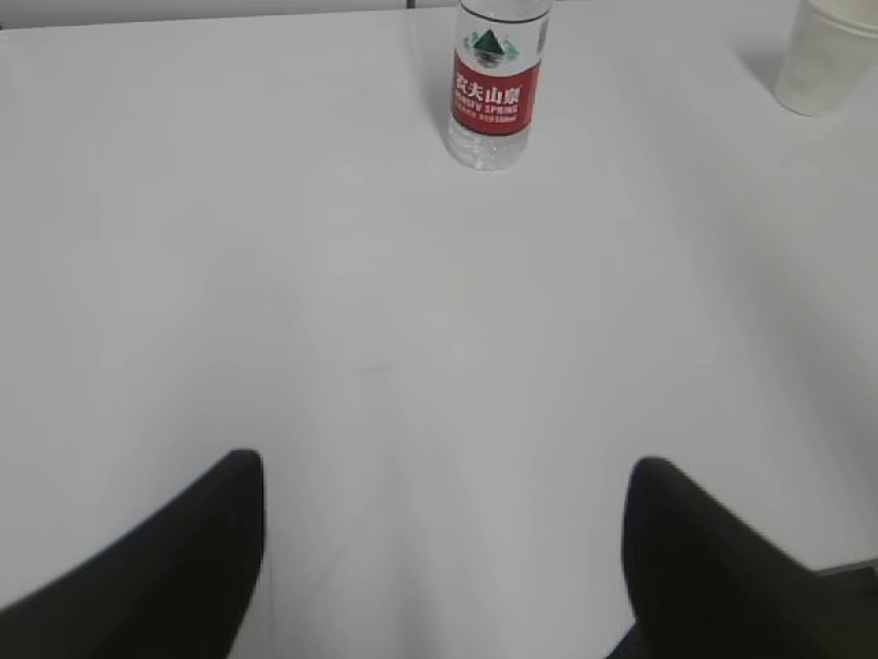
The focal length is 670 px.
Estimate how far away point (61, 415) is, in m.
0.371
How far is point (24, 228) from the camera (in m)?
0.461
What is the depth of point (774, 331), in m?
0.420
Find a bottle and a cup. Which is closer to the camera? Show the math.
Bottle: at (501, 33), depth ≈ 42.6 cm
Cup: at (833, 44), depth ≈ 51.4 cm
Compare the depths: 42.6 < 51.4
Closer to the camera: bottle
